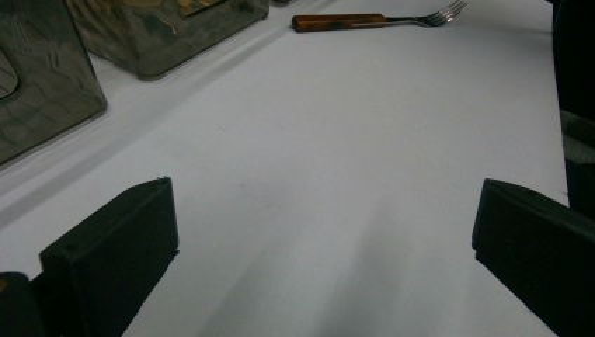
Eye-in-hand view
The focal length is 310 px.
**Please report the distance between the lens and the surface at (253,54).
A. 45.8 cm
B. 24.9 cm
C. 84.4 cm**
B

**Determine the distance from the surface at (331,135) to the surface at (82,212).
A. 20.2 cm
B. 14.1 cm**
B

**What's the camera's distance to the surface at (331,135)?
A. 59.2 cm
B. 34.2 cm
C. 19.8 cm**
C

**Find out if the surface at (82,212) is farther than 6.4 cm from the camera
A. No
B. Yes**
B

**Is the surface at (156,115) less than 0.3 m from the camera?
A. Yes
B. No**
A

